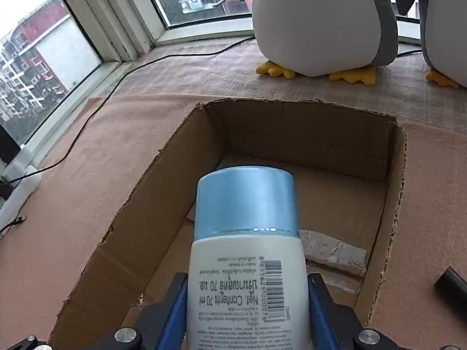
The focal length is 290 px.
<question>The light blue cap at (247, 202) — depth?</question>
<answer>Roughly 10.9 centimeters.</answer>
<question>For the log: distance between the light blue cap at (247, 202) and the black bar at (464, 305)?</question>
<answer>Roughly 15.6 centimeters.</answer>
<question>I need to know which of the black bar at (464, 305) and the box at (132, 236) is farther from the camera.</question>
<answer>The box.</answer>
